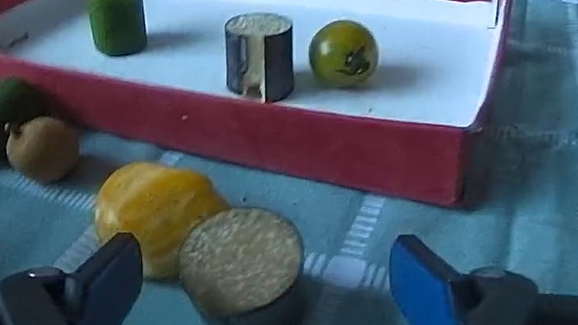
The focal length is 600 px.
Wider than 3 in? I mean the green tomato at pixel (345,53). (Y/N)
N.
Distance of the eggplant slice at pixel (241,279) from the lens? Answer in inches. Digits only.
6.1
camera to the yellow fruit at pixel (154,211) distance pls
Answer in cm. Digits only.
19.5
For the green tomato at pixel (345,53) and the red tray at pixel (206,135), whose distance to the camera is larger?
green tomato
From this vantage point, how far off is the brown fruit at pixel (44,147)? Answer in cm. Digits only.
23.5
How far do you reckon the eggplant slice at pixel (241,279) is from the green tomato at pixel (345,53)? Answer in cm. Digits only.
15.3
